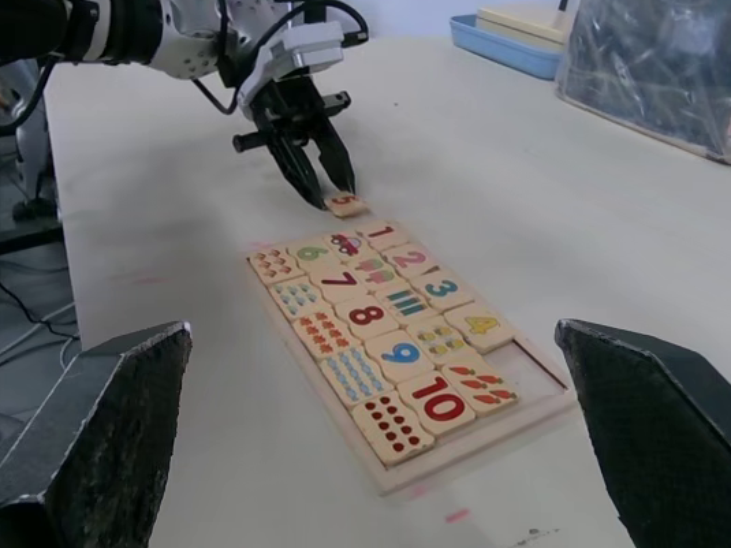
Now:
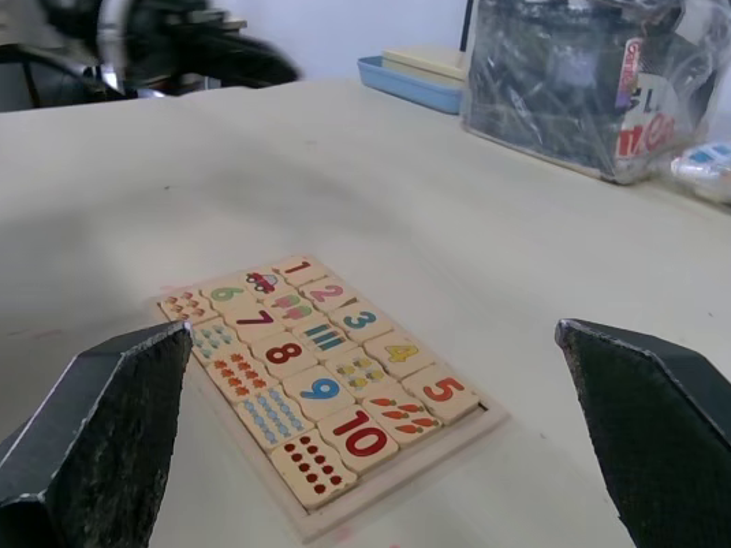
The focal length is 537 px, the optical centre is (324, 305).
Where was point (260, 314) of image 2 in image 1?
[344, 276]
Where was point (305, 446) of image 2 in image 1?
[385, 406]
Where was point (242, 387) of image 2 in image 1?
[326, 345]
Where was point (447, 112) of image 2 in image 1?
[541, 77]
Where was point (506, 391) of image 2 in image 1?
hidden
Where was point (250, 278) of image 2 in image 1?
[335, 239]
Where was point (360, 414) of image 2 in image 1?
[438, 380]
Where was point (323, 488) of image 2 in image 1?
[401, 447]
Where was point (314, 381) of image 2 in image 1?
[395, 345]
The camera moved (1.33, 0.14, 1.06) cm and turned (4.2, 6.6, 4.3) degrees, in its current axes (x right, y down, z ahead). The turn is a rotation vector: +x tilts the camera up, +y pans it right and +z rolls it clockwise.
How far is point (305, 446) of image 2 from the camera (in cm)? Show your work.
In image 1: (385, 406)
Lens distortion: small
Corrected for the turn = (385, 406) rotated by (-4.2, -6.6, -4.3) degrees = (332, 444)
Parallax in x = 332 - 305 = 27 px
Pixels from centre = 332 - 324 = 8 px
Depth = (focal length * move right - pixels from centre * move ahead) / parallax = (537 * 1.33 - 8 * 1.06) / 27 = (714.21 - 8.48) / 27 = 705.73 / 27 = 26.1 cm
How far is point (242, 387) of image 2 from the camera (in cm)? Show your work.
In image 1: (326, 345)
Lens distortion: small
Corrected for the turn = (326, 345) rotated by (-4.2, -6.6, -4.3) degrees = (268, 387)
Parallax in x = 268 - 242 = 26 px
Pixels from centre = 268 - 324 = -56 px
Depth = (focal length * move right - pixels from centre * move ahead) / parallax = (537 * 1.33 - (-56) * 1.06) / 26 = (714.21 - (-59.36)) / 26 = 773.57 / 26 = 29.8 cm
